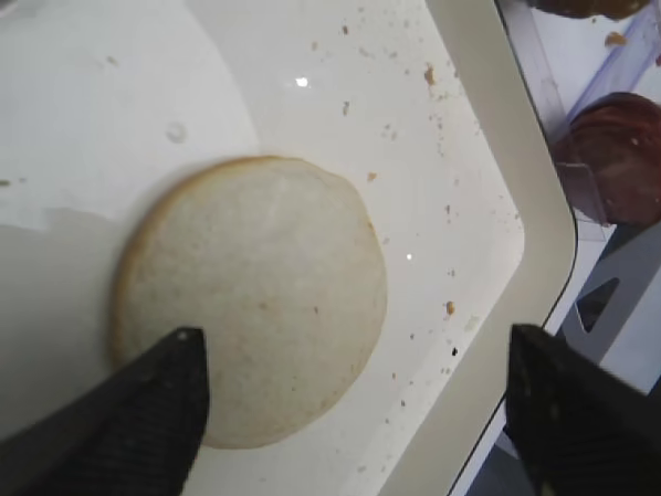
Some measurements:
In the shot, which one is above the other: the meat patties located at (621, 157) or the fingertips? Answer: The meat patties located at (621, 157)
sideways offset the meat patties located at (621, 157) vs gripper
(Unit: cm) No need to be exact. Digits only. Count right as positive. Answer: 12
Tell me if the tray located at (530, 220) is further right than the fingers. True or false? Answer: True
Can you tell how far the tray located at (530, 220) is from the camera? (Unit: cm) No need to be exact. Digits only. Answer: 28
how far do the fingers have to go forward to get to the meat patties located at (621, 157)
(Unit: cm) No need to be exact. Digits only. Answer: 14
